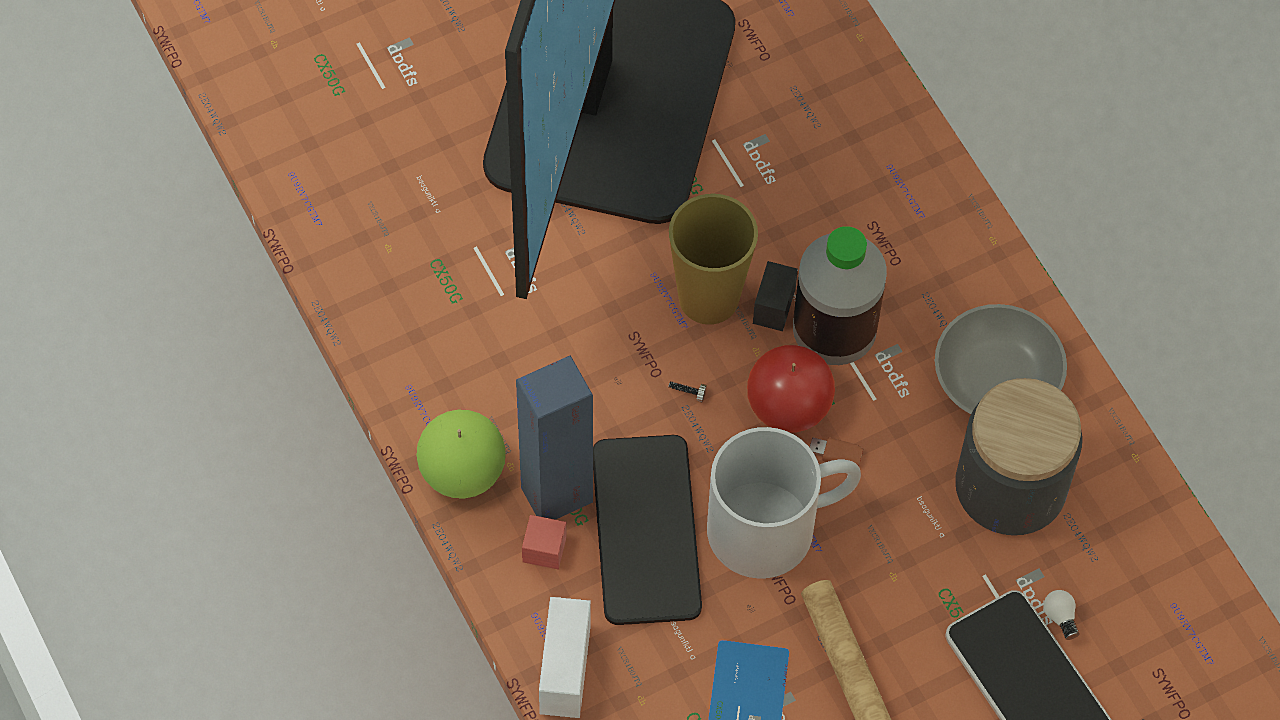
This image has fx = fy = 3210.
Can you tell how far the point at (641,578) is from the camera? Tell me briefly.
Roughly 2.44 m.
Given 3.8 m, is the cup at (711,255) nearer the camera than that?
Yes
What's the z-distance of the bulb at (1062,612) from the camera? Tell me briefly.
About 2.42 m.
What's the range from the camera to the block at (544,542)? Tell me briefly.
Roughly 2.43 m.
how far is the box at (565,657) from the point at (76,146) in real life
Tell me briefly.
~1.19 m
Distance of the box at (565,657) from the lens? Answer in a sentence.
I'd say 2.37 m.
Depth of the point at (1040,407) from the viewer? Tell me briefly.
Approximately 2.40 m.
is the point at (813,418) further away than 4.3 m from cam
No
